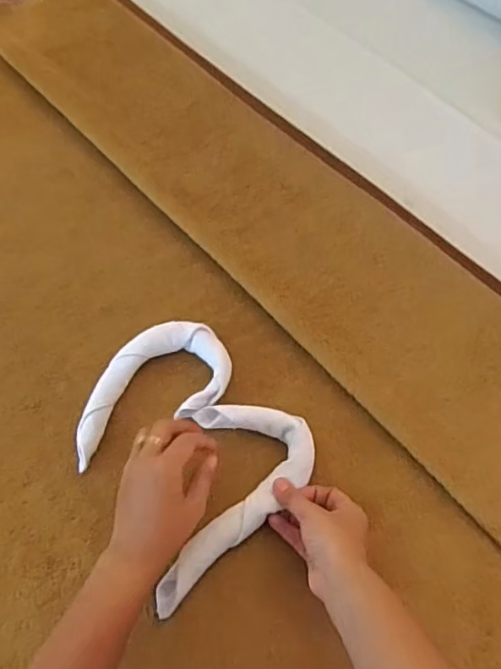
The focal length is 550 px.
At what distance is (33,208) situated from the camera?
2.479 feet

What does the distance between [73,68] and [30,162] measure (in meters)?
0.195

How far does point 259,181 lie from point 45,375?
15.52 inches

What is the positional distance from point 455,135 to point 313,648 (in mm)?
768

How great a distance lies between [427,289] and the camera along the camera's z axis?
0.693 m

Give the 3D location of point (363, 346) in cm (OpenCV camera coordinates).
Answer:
(13.2, 1.4, 64.7)

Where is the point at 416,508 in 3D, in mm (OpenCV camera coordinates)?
(169, 179, 567)

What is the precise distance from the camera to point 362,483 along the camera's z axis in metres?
0.582

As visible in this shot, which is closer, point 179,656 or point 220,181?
point 179,656

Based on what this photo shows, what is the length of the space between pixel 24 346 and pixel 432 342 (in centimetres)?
48.0

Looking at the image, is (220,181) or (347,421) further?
(220,181)

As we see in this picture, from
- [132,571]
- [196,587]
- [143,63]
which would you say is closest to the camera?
[132,571]

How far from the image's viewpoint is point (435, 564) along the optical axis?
1.767 feet

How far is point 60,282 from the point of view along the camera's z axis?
27.36 inches

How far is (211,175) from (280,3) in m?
0.558

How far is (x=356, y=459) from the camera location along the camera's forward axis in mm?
594

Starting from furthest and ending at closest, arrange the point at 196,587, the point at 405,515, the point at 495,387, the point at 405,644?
the point at 495,387 > the point at 405,515 > the point at 196,587 > the point at 405,644

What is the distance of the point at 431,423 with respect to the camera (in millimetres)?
607

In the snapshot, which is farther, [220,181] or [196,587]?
[220,181]

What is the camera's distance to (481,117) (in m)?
0.887

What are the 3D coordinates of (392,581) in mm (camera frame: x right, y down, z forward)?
(137, 239, 533)

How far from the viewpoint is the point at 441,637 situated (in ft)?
1.669

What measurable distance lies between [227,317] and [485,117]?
1.829 feet
